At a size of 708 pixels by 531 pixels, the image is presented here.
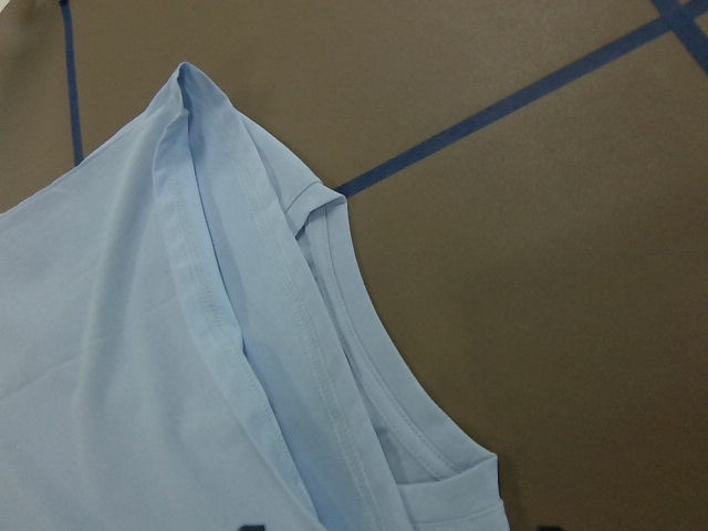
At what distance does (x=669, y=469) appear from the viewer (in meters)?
0.206

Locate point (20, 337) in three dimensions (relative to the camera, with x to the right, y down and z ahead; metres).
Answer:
(-0.262, 0.058, 0.399)

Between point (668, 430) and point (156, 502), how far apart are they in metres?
0.274

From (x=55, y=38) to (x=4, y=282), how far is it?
25.1 cm

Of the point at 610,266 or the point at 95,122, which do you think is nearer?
the point at 610,266

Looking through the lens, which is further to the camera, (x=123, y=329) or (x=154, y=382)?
(x=123, y=329)

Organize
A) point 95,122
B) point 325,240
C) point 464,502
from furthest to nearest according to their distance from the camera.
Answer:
point 95,122
point 325,240
point 464,502

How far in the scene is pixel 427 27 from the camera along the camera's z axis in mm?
318

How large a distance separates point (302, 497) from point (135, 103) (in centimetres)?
33.5

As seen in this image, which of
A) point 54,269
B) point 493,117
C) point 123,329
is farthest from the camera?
point 54,269

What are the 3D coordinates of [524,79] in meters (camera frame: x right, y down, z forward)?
(0.093, -0.101, 0.280)

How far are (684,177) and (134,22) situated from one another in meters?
0.447

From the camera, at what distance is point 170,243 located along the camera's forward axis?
35.8 cm

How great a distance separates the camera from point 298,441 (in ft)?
0.901

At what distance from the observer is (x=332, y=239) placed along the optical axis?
0.990 ft

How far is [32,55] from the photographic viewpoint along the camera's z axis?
0.514 metres

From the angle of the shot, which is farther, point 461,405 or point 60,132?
point 60,132

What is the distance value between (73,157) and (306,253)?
0.262 meters

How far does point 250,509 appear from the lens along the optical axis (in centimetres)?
27.7

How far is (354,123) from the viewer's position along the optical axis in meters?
0.321

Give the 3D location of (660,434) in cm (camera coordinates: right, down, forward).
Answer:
(12.6, 7.0, 21.1)

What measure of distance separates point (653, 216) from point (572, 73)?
0.089 m

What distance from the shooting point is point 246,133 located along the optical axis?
1.168 ft
